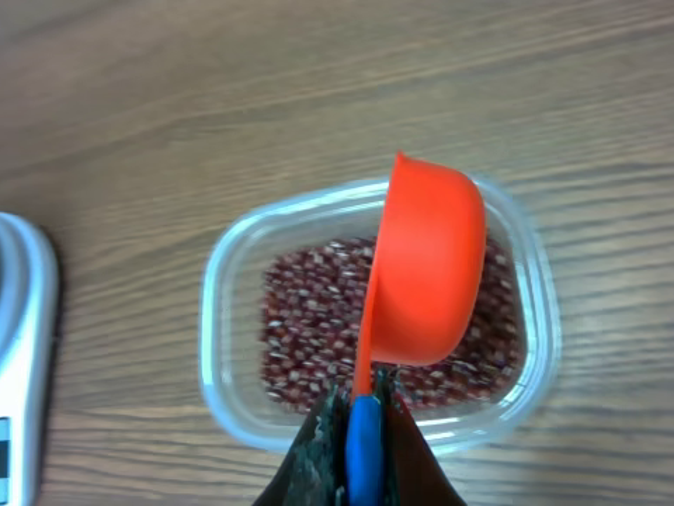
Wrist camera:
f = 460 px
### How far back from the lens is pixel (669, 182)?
0.228 meters

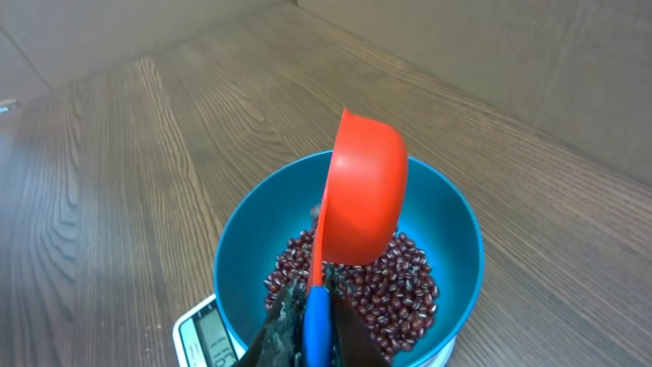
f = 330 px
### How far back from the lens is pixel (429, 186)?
0.241 meters

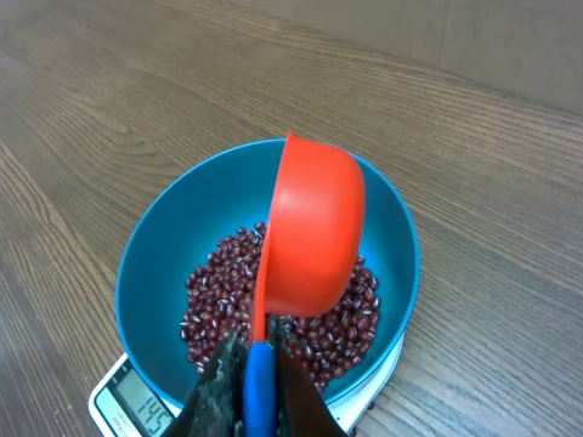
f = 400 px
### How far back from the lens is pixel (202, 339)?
0.243 meters

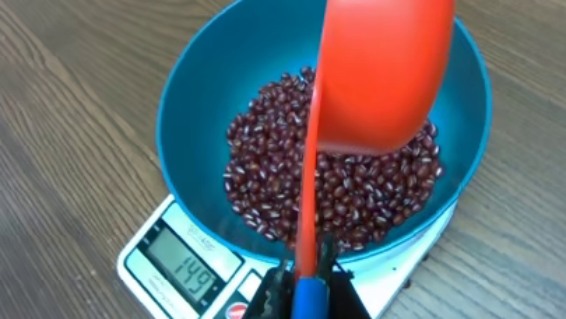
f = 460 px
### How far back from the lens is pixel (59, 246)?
0.347 meters

